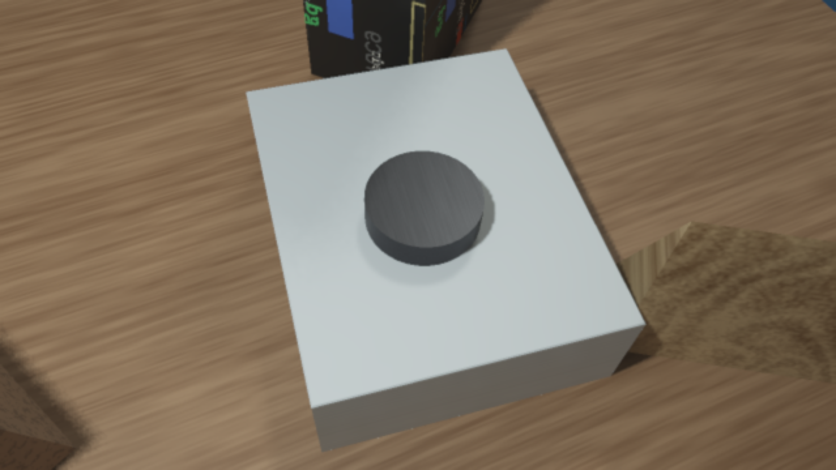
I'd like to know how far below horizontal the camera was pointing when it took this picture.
Around 56 deg
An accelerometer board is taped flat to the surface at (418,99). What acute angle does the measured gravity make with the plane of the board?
Around 90 deg
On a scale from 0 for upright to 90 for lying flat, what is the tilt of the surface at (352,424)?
Around 0 deg
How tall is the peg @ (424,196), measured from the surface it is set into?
Around 0.5 inches
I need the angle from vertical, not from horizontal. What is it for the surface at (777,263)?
Around 0 deg
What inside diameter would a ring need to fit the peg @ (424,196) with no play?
Around 1.7 inches
